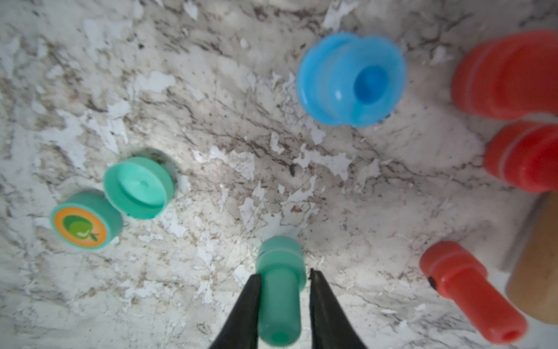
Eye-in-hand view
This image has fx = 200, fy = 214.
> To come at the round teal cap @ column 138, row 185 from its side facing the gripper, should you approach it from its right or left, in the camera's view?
Right
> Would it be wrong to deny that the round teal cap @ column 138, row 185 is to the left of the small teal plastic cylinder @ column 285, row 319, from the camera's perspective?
Yes
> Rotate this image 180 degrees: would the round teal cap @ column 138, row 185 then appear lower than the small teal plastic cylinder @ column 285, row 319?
Yes
